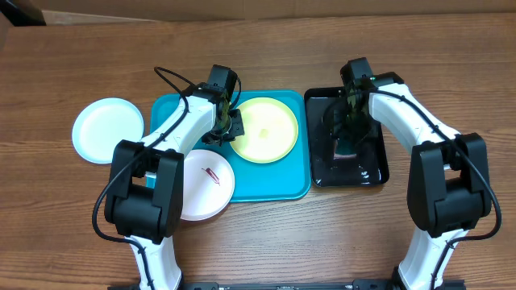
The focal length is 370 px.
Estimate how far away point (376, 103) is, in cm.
63.7
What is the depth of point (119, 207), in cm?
50.4
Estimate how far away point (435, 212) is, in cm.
49.2
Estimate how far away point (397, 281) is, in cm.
70.8
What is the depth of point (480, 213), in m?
0.50
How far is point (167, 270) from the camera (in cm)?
63.0
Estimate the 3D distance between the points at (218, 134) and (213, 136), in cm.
3.8
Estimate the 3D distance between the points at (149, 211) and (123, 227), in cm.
5.6
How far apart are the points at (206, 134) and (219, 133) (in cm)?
6.0
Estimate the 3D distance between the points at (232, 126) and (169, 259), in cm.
32.6
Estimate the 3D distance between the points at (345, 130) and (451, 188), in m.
0.35
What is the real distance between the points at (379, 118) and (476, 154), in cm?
18.6
